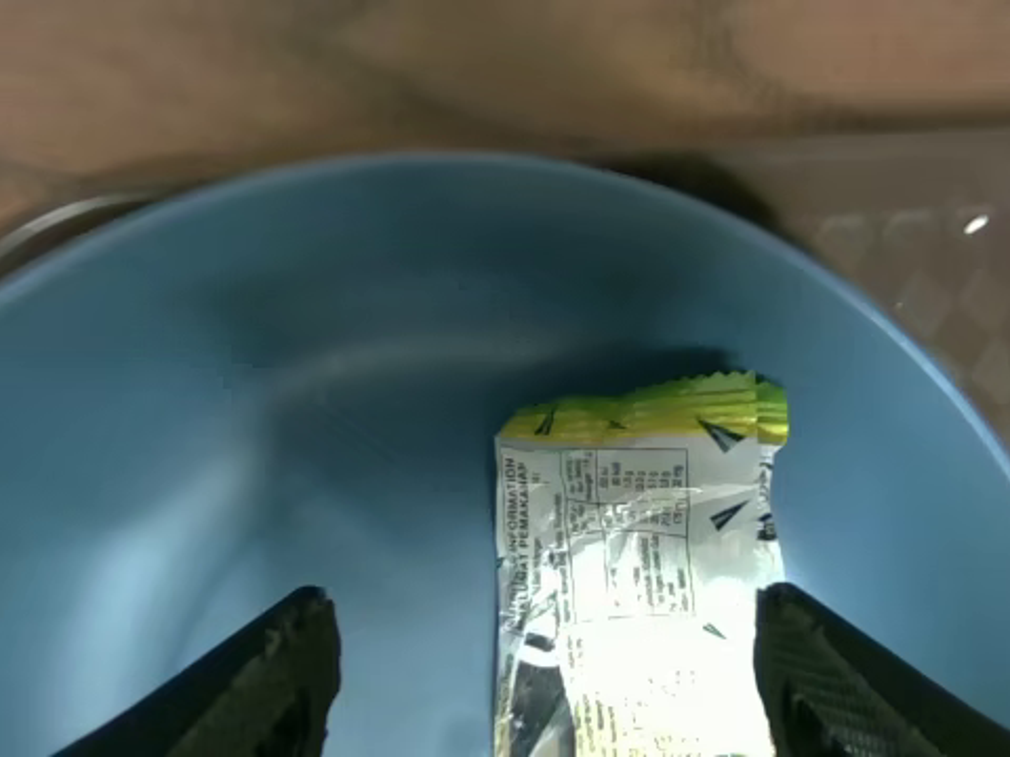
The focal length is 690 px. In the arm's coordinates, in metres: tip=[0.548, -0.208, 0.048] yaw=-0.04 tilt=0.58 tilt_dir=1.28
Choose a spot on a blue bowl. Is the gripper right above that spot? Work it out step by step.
Blue bowl: pixel (182, 434)
Going straight down, the gripper lands at: (504, 576)
Offset right in the picture ~ -0.058 m
Offset up in the picture ~ 0.026 m
Picture right, in the arm's axes = (cos(yaw), sin(yaw)) = (cos(-0.04), sin(-0.04)) = (0.999, -0.040)
Picture up, in the arm's axes = (-sin(yaw), cos(yaw)) = (0.040, 0.999)
Move = offset right * picture right + offset up * picture up = -0.058 * (0.999, -0.040) + 0.026 * (0.040, 0.999) = (-0.057, 0.028) m
New position = tip + move = (0.548, -0.208) + (-0.057, 0.028) = (0.491, -0.180) m
Distance to move = sqrt((-0.057)**2 + 0.028**2) = 0.064 m
Lined up (within 0.02 m)? 0.064 >= 0.02, so no
